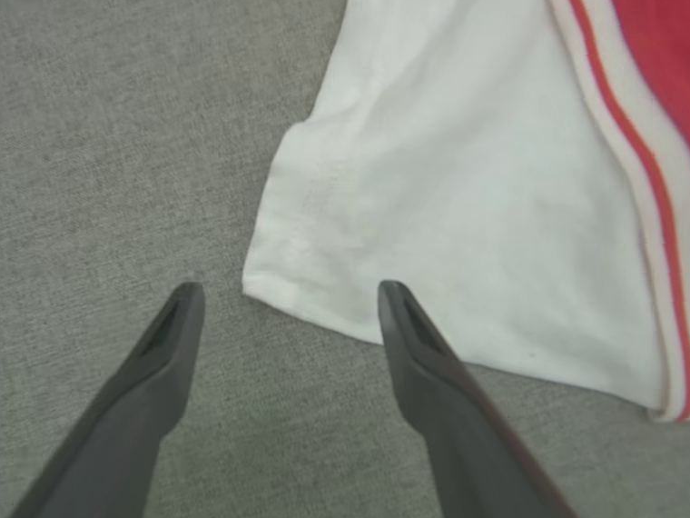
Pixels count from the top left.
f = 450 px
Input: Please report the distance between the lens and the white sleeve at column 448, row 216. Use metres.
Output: About 0.136 metres
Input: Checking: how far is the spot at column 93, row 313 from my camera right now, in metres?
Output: About 0.123 metres
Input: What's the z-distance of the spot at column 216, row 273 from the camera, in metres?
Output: About 0.128 metres
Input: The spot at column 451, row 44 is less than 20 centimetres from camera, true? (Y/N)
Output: Y
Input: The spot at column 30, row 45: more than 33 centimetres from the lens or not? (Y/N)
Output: N
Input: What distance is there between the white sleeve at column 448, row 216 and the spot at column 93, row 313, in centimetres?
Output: About 11.0 centimetres
